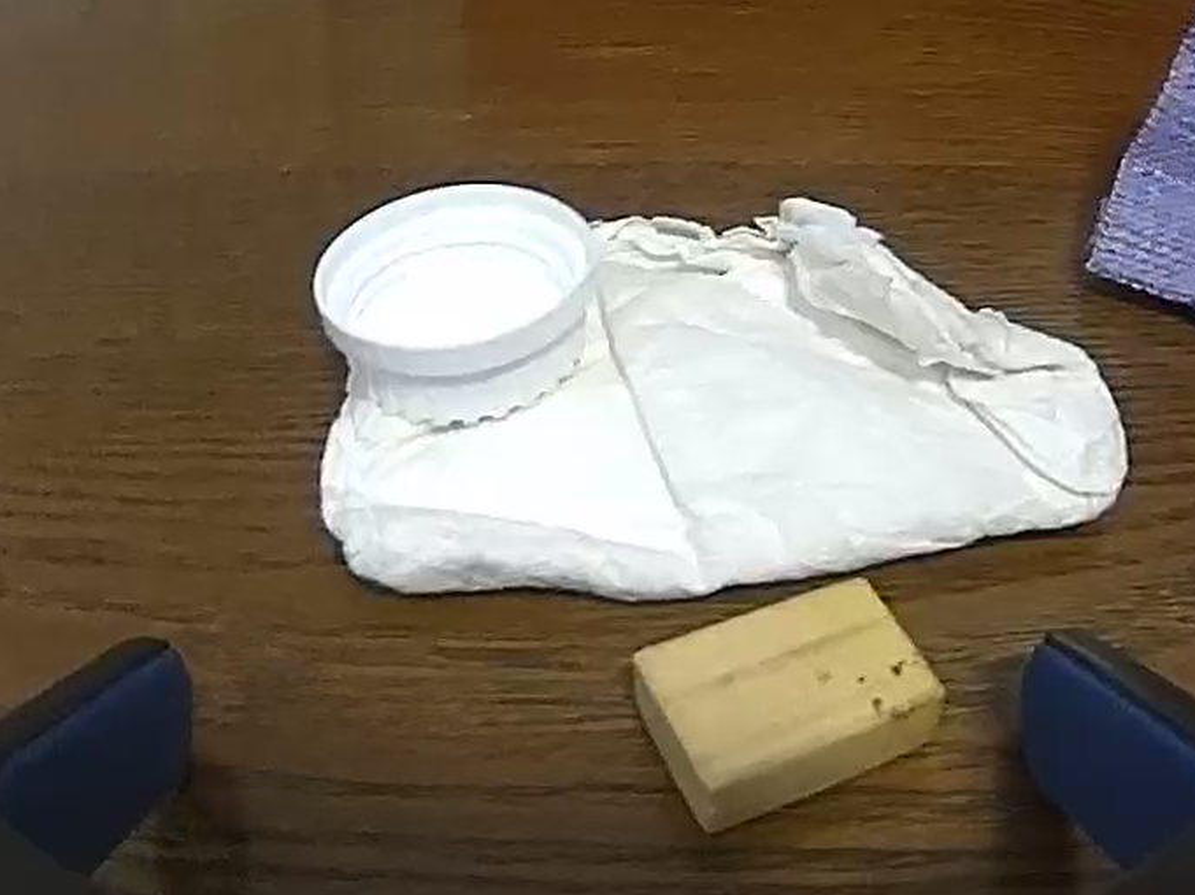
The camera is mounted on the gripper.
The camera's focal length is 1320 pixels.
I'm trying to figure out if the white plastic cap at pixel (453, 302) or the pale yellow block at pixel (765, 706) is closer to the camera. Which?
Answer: the pale yellow block
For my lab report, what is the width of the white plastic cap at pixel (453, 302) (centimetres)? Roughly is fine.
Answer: 4 cm
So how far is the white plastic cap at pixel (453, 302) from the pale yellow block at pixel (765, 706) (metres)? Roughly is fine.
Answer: 0.07 m
